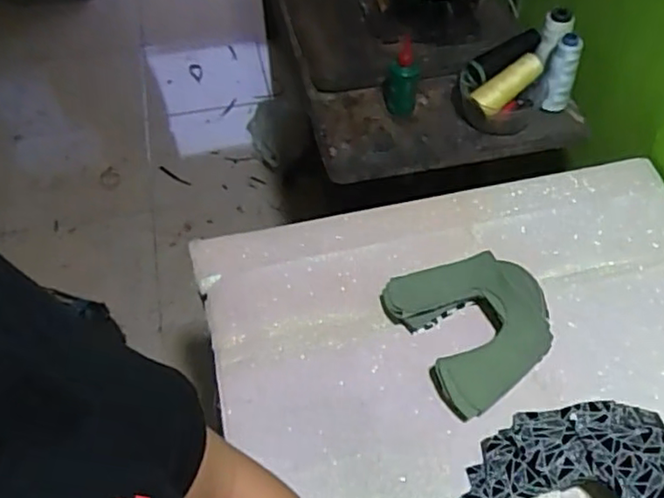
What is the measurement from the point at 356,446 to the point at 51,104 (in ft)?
5.51

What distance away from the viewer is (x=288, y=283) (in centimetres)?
72.0

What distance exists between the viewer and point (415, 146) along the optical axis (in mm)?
867

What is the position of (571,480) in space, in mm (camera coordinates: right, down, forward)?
(211, 203, 542)

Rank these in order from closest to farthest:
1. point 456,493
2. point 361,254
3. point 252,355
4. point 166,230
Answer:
point 456,493
point 252,355
point 361,254
point 166,230

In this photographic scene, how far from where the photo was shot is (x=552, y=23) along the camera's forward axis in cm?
86.3

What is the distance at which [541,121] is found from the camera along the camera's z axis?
901 mm

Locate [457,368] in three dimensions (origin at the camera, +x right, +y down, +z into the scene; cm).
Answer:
(12.5, 11.9, 62.1)

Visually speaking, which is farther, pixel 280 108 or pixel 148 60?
pixel 148 60

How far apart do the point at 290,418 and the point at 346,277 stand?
178 mm

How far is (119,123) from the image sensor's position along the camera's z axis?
1967 millimetres

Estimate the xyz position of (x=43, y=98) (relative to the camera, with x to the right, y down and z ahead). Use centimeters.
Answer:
(-86.4, -45.2, 193.0)

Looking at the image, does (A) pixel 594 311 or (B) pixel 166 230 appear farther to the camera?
(B) pixel 166 230

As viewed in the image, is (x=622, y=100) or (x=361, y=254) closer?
(x=361, y=254)

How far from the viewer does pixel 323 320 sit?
699mm

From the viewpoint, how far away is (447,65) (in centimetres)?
95.4

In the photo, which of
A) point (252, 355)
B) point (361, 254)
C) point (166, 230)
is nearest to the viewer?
point (252, 355)

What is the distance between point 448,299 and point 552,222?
0.652 feet

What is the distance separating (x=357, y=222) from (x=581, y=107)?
409 millimetres

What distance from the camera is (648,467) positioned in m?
0.50

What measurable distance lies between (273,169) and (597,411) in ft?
4.46

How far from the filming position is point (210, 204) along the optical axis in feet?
5.83

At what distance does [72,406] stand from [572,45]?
0.80m
